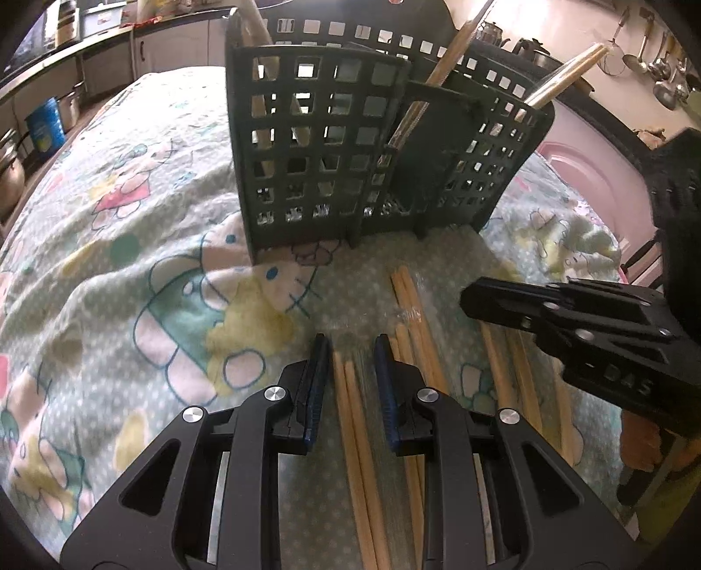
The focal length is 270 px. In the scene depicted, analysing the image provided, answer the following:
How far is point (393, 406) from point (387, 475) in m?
0.046

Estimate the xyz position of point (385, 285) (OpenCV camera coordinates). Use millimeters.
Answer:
(19, 3, 145)

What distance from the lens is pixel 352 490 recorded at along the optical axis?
0.280 feet

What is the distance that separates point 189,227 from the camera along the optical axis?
140 mm

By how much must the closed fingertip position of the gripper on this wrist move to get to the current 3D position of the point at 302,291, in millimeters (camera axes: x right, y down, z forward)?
(-23, -29, 3)

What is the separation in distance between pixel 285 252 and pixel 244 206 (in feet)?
0.132

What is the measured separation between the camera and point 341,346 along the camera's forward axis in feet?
0.399

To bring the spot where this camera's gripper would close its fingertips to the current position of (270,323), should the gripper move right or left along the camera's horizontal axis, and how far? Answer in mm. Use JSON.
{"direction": "left", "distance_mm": 37}

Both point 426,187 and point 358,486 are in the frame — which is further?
point 426,187

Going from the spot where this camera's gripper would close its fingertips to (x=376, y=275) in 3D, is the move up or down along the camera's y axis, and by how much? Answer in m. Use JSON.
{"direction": "up", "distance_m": 0.037}

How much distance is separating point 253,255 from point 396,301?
7.9cm

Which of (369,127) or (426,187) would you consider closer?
(369,127)

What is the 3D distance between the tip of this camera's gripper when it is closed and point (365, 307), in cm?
2.3

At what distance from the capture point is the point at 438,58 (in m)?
0.131

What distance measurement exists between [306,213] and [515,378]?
149 mm

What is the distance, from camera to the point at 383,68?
3.02 inches

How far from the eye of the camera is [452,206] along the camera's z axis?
16.8 centimetres

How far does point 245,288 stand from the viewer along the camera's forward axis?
0.128m

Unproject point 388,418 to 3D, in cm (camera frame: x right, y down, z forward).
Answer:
(1.2, 4.3, 7.5)

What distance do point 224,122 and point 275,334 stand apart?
0.764ft

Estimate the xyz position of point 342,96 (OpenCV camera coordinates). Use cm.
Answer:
(-0.3, -7.0, 8.6)

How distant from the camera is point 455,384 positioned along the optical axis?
0.121 meters

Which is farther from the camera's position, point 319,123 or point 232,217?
point 232,217

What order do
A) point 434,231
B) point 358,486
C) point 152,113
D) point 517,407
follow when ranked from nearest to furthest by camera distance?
point 358,486, point 517,407, point 434,231, point 152,113

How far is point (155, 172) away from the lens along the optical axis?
16.5 centimetres

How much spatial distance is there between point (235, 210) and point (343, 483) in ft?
0.526

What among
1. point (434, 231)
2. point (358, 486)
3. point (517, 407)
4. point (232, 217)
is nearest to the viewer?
point (358, 486)
